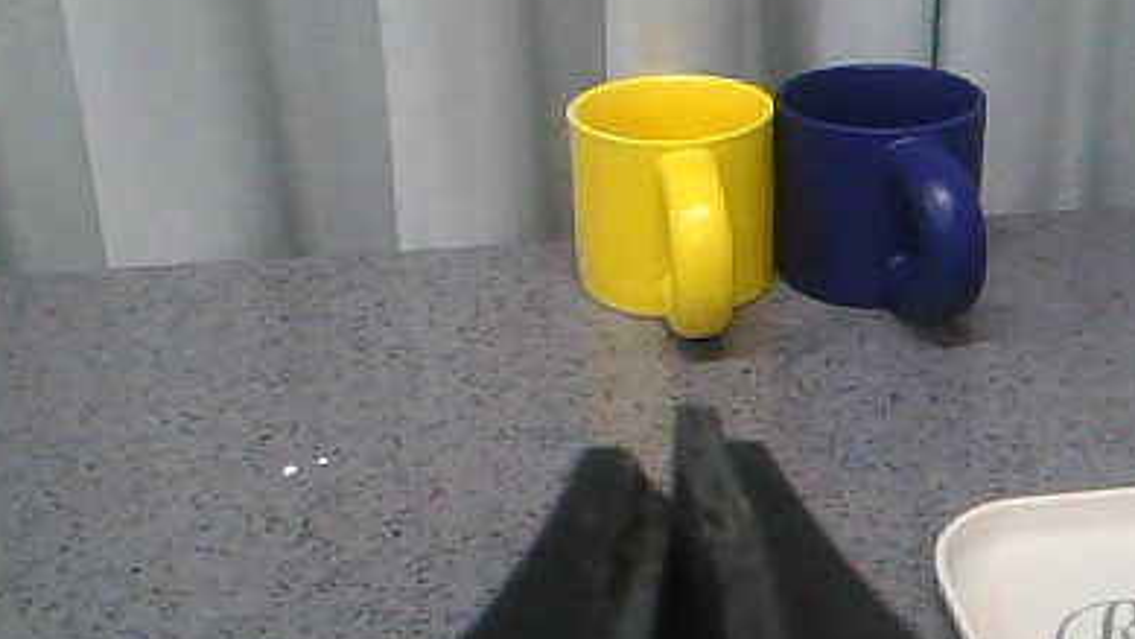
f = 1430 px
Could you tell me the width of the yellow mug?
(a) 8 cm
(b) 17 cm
(a)
